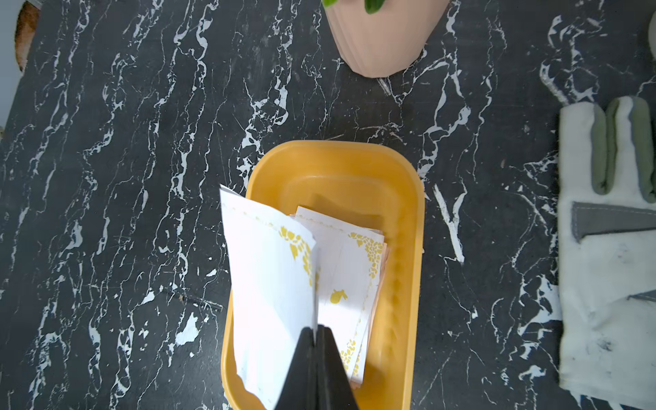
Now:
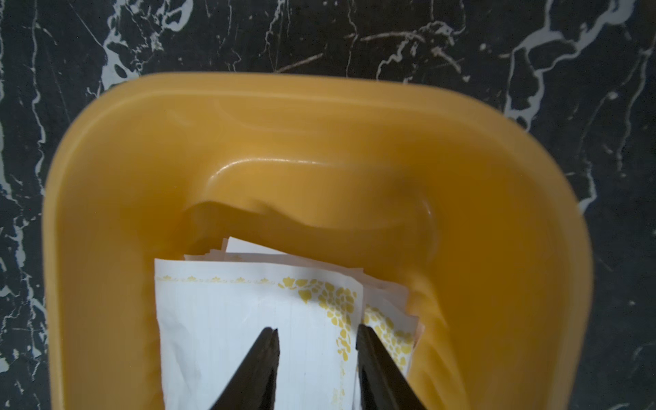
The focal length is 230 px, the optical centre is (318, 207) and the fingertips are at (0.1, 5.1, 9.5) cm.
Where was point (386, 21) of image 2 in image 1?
[370, 122]
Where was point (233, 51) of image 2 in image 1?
[304, 133]
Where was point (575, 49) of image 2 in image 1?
[448, 133]
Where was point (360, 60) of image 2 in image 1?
[360, 136]
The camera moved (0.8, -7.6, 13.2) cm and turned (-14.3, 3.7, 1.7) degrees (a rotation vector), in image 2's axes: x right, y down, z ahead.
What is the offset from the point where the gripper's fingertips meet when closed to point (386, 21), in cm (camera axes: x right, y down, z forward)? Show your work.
Same point in image 1: (370, 122)
Lens distortion: small
Without the rotation = (370, 122) rotated by (14.3, -3.7, -1.7) degrees = (357, 49)
Shift in x = 357 - 386 = -29 px
Pixels from centre = 357 - 318 = 39 px
Depth = (focal length * move right - pixels from centre * move ahead) / shift = (230 * 0.8 - 39 * 13.2) / (-29) = (184 - 514.8) / (-29) = -330.8 / (-29) = 11.4 cm
Right of the camera ≈ 3.4 cm
Down from the camera ≈ -8.7 cm
From the fingertips = (right, down, depth) - fingertips = (3.4, -8.7, 11.4) - (0.1, 5.1, 9.5) = (3.3, -13.8, 1.9) cm
Is that point where the fingertips would close? no
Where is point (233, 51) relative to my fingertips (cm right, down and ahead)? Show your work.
Same point in image 1: (304, 133)
Lens distortion: small
Without the rotation = (304, 133) rotated by (14.3, -3.7, -1.7) degrees = (283, 62)
Shift in x = 283 - 233 = 50 px
Pixels from centre = 283 - 318 = -35 px
Depth = (focal length * move right - pixels from centre * move ahead) / shift = (230 * 0.8 - (-35) * 13.2) / 50 = (184 - (-462)) / 50 = 646 / 50 = 12.9 cm
Right of the camera ≈ -4.8 cm
Down from the camera ≈ -8.2 cm
From the fingertips = (right, down, depth) - fingertips = (-4.8, -8.2, 12.9) - (0.1, 5.1, 9.5) = (-4.9, -13.3, 3.4) cm
Is that point where the fingertips would close? no
